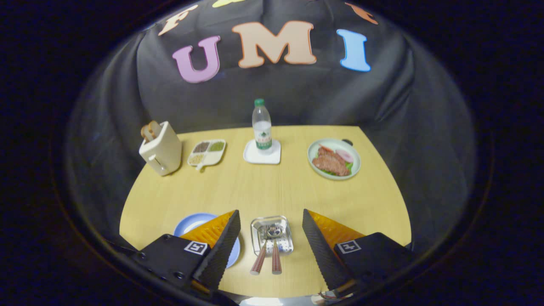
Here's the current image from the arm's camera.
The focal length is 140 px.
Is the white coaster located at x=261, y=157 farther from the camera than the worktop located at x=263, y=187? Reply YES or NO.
YES
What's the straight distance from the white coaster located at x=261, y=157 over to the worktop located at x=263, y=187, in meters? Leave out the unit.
0.137
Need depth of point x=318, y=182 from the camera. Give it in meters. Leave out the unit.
0.429
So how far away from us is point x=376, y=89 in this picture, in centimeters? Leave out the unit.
48.1
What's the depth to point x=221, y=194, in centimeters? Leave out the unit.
41.1
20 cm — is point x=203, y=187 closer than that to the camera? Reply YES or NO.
NO
